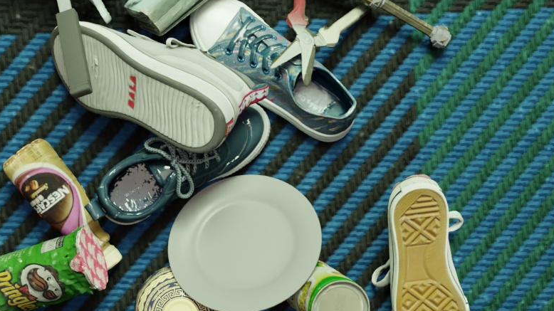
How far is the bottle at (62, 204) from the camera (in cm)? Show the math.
Endpoints: (20, 149), (112, 267)
Physical span ~ 17.3 cm
Apparent span = sqrt((112 - 20)**2 + (267 - 149)**2) = 150 px
Focal length ~ 650 px
Distance = focal length * physical span / apparent span = 650 * 17.3 / 150 = 75.0 cm
